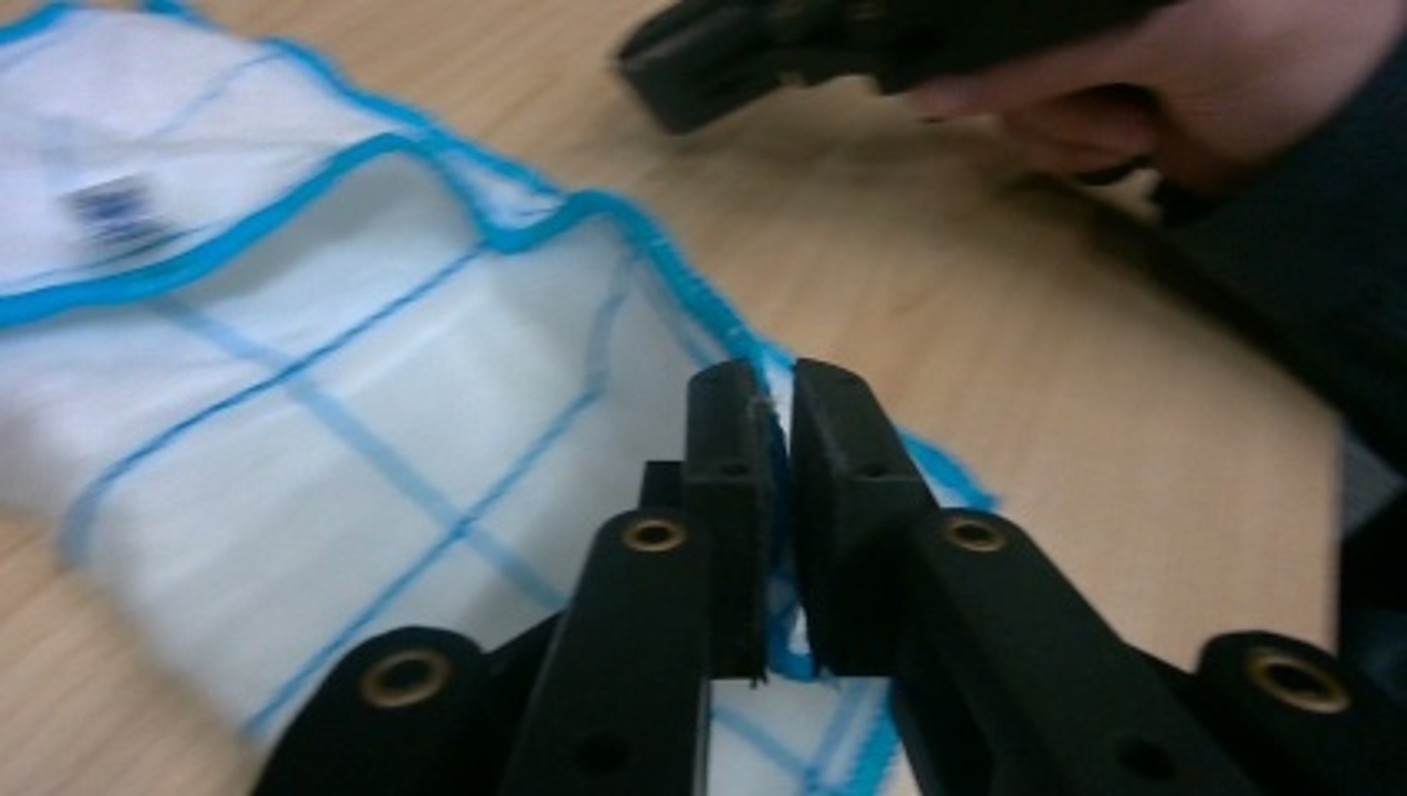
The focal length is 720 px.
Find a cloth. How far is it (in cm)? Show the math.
Pixel: (353, 339)
Edges: (58, 543), (466, 143)
Size in the image = √((466 − 58)² + (543 − 143)²) = 571 px
Actual size ≈ 12.6 cm
Distance from the camera = focal length × actual size / size in the image = 720 × 12.6 / 571 = 15.9 cm
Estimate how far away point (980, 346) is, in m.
0.198
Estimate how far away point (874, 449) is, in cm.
8.2
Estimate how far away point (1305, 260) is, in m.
0.187
